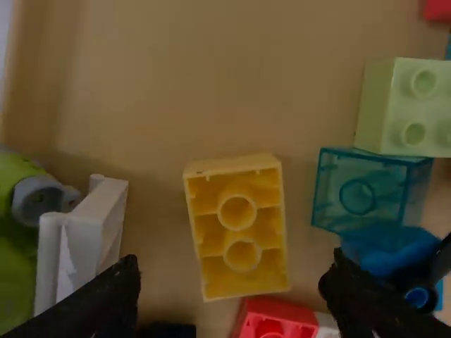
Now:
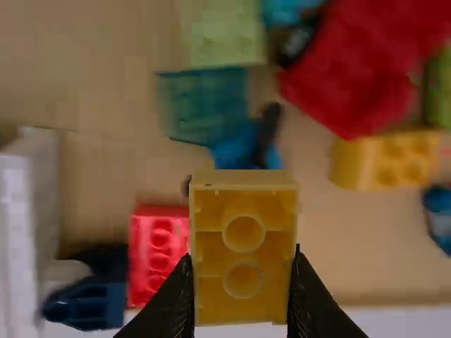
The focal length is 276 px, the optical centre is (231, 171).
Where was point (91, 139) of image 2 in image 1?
hidden
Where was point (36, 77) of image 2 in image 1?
[163, 127]
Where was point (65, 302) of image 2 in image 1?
out of view
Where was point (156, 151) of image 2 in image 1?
hidden
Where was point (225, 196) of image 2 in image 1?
moved
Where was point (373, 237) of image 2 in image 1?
out of view
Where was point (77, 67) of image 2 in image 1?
[212, 122]
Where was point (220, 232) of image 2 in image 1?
moved
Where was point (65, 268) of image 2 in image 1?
out of view
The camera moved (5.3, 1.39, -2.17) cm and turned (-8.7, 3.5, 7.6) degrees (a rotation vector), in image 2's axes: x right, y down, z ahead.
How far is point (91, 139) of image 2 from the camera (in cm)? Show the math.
Same point in image 1: hidden, so can't triangulate
Depth by eye ~ 13.9 cm
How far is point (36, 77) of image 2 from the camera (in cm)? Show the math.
Same point in image 1: (163, 127)
Lens distortion: small
Without the rotation = (163, 127) rotated by (8.7, -3.5, -7.6) degrees = (134, 93)
Parallax in x = 134 - 36 = 98 px
Pixels from centre = 134 - 231 = -97 px
Depth = (focal length * move right - pixels from centre * move ahead) / parallax = (276 * 5.3 - (-97) * (-2.17)) / 98 = (1462.8 - 210.49) / 98 = 1252.31 / 98 = 12.8 cm
